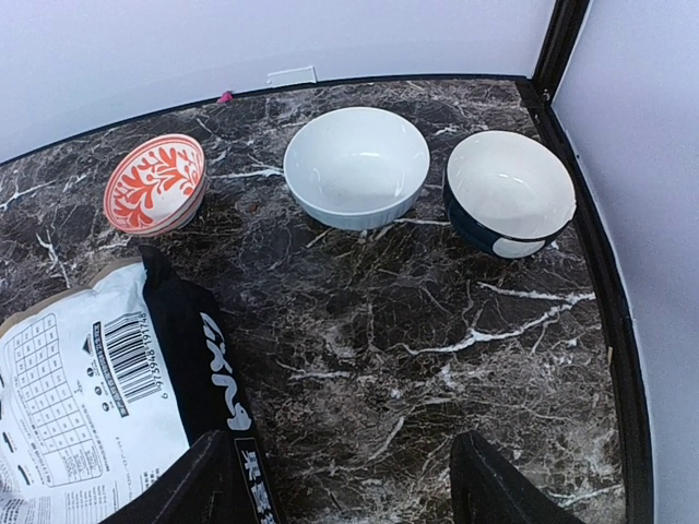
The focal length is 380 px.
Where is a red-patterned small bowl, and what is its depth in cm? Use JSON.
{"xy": [156, 186], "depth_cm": 36.7}
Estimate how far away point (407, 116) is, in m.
0.40
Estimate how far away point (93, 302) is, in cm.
20.2
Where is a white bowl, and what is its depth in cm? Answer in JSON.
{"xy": [357, 161], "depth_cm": 33.7}
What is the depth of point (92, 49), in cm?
36.5
